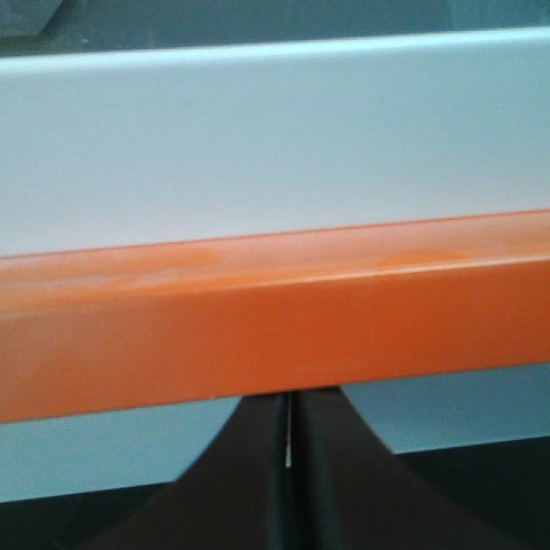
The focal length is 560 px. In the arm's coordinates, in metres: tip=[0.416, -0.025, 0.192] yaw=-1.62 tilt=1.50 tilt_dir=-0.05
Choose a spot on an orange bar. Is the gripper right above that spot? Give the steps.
Orange bar: pixel (303, 321)
Where the gripper would land: (289, 390)
Gap right in the picture ≈ 0.004 m
Gap up in the picture ≈ -0.013 m, ignoring height (the point only appears above the landing spot because of the viewpoint)
Picture right, in the arm's axes = (cos(yaw), sin(yaw)) = (cos(-1.62), sin(-1.62)) = (-0.049, -0.999)
Picture up, in the arm's axes = (-sin(yaw), cos(yaw)) = (0.999, -0.049)
Move = gap right * picture right + gap up * picture up = 0.004 * (-0.049, -0.999) + (-0.013) * (0.999, -0.049) = (-0.013, -0.003) m
Goal = tip + move = (0.416, -0.025) + (-0.013, -0.003) = (0.403, -0.028) m
Length of the move = sqrt((-0.013)^2 + (-0.003)^2) = 0.013 m
Lined up (within 0.02 m)? 0.013 < 0.02, so yes
